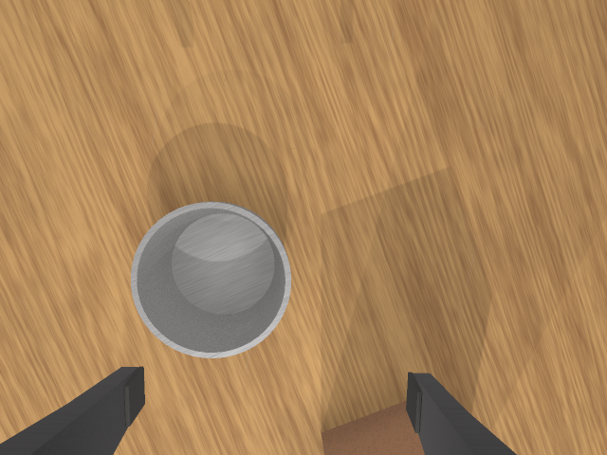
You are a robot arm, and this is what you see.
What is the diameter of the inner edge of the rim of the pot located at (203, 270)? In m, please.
0.10m.
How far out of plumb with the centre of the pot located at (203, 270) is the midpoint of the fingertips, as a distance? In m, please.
0.04m.
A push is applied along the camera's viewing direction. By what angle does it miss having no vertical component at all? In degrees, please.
83 deg.
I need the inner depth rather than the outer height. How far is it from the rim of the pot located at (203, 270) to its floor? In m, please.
0.06m.
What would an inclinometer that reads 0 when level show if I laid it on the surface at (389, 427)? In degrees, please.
90 deg.
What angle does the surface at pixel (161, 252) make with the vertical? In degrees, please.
10 deg.
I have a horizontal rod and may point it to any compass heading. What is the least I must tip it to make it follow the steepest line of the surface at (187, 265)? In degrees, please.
0 deg.
